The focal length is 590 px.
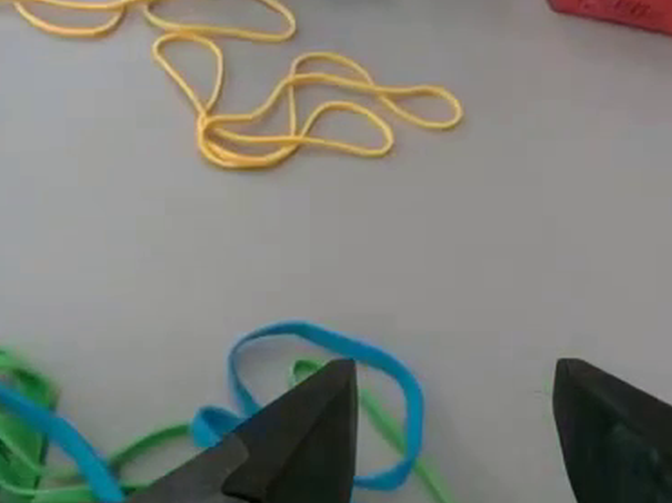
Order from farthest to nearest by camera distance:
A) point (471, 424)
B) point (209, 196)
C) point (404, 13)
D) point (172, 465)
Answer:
point (404, 13) → point (209, 196) → point (471, 424) → point (172, 465)

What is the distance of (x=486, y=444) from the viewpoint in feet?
0.609

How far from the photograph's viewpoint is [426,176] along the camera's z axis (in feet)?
0.846

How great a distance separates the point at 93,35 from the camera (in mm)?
267

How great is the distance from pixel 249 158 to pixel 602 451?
185 mm

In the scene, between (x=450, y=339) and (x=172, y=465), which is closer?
(x=172, y=465)

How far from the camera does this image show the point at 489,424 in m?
0.191

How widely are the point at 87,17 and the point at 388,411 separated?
0.216m

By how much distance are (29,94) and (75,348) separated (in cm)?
11.3

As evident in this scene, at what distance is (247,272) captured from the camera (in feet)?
0.687

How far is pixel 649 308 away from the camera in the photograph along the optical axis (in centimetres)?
23.8

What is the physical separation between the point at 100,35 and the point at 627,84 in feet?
0.951

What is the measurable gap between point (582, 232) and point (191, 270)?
170 millimetres

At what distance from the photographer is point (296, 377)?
188 millimetres

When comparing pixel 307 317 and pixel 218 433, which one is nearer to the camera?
pixel 218 433

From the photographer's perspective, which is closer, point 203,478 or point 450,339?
point 203,478

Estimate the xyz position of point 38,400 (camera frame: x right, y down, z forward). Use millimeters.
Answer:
(-80, 41, 166)

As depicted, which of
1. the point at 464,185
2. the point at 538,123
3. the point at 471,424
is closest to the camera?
the point at 471,424

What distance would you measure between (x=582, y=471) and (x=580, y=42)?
0.345 metres

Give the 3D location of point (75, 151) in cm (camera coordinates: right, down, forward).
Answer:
(-9.4, -3.6, 22.7)

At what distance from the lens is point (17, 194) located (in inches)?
8.29

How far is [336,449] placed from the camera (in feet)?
0.277

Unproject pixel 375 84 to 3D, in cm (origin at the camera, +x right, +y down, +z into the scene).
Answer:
(2.0, -8.1, 29.0)
